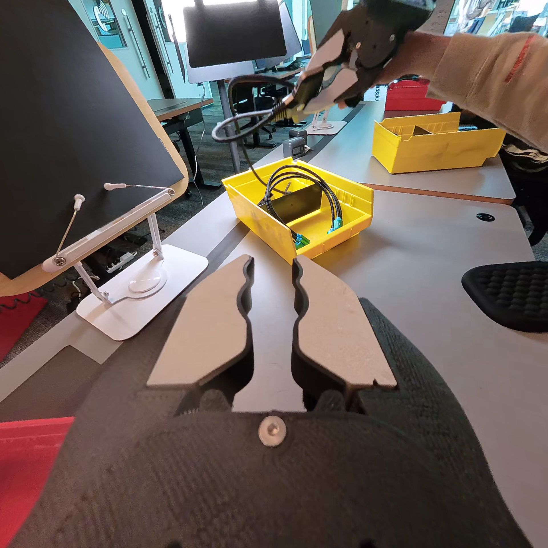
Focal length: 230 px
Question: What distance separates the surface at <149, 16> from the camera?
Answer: Its depth is about 386 centimetres.

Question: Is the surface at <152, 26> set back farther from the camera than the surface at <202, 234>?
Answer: yes

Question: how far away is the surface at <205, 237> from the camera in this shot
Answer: Looks like 58 centimetres.

